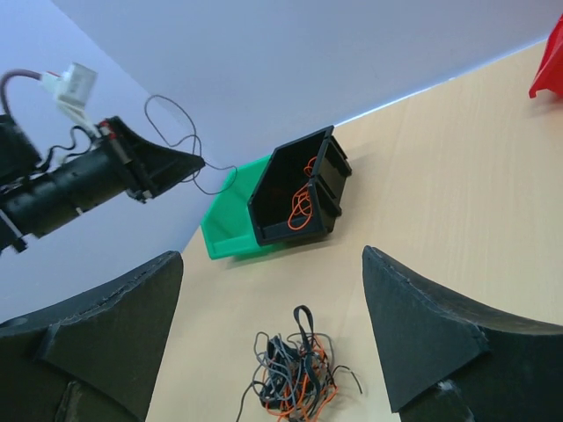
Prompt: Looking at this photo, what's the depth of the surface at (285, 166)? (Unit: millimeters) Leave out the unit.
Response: 604

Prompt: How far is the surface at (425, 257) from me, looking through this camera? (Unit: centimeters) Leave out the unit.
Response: 35.7

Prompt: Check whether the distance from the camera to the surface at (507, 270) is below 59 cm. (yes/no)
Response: Yes

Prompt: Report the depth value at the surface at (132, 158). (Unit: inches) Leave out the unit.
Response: 14.7

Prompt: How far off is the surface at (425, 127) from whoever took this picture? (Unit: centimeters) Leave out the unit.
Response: 51.4

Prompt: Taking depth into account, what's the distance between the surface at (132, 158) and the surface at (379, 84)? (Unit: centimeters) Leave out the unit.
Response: 45.4

